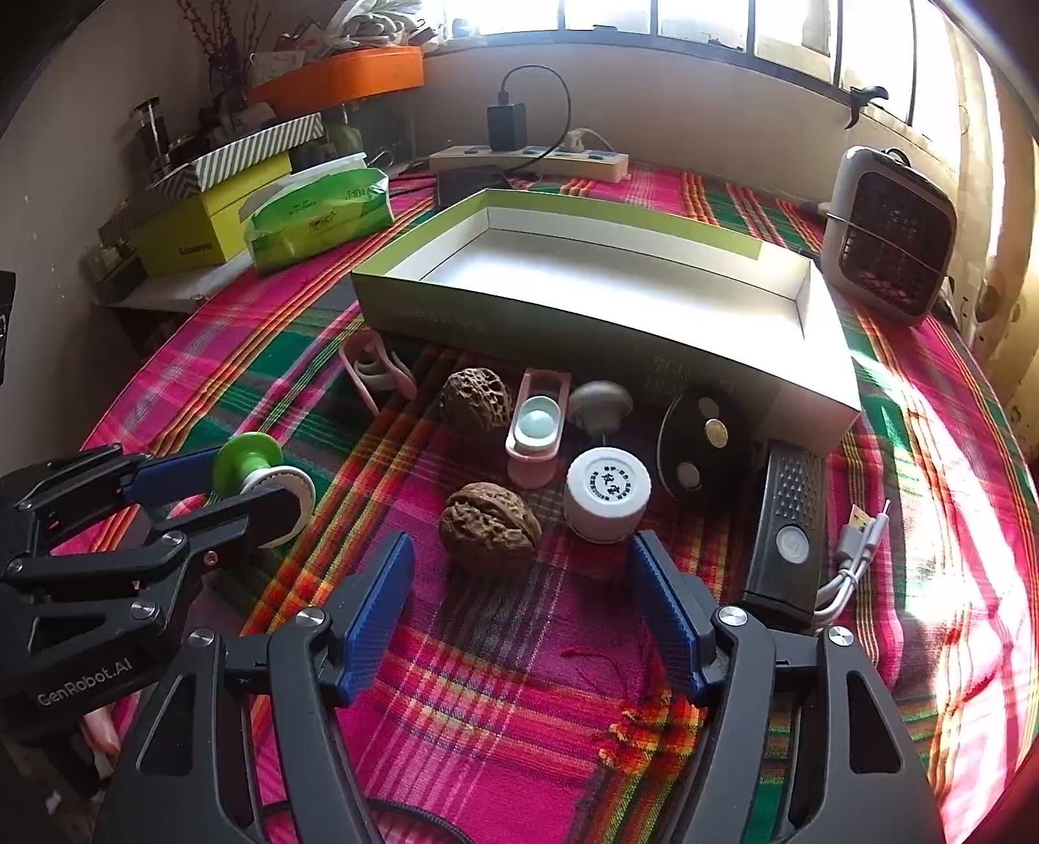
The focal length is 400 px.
If I drag the black remote straight away from the spool, which way does it move in the image, left or right? right
Suppose you skip the spool except when it is nearer the camera than the pink clip. Do you skip the spool? no
To hold on to the spool for as long as possible while panning, which way should the camera go, right or left? left
Were the photo reflected across its vertical midline, where would the black disc end up, right or left? left
Ranked by vertical place in the image, with rank 1 nearest the top edge, which of the walnut or the pink clip has the higher-numbered rank? the walnut
Which side of the walnut, right or left as the camera sees it, would you poke so that it slides farther from the black disc? right
